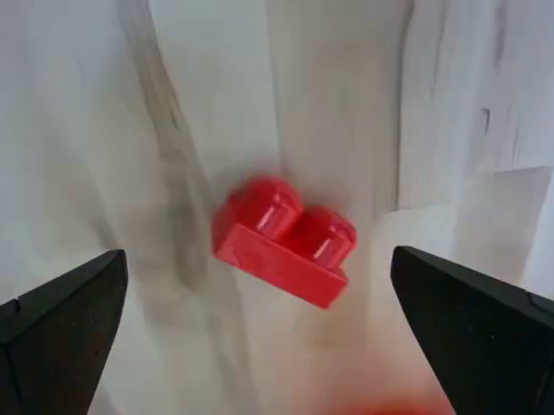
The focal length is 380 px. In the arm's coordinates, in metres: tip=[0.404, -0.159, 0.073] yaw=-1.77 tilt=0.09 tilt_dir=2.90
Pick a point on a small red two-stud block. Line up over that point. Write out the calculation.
Small red two-stud block: pixel (284, 240)
Going straight down, the gripper lands at: (259, 189)
Offset right in the picture: about 0.011 m
Offset up in the picture: about -0.019 m
Picture right, in the arm's axes = (cos(yaw), sin(yaw)) = (cos(-1.77), sin(-1.77)) = (-0.198, -0.980)
Picture up, in the arm's axes = (-sin(yaw), cos(yaw)) = (0.980, -0.198)
Move = offset right * picture right + offset up * picture up = 0.011 * (-0.198, -0.980) + (-0.019) * (0.980, -0.198) = (-0.021, -0.007) m
Target = tip + move = (0.404, -0.159) + (-0.021, -0.007) = (0.383, -0.166) m
Distance to move = sqrt((-0.021)^2 + (-0.007)^2) = 0.022 m
Already lined up (within 0.02 m)? 0.022 >= 0.02, so no
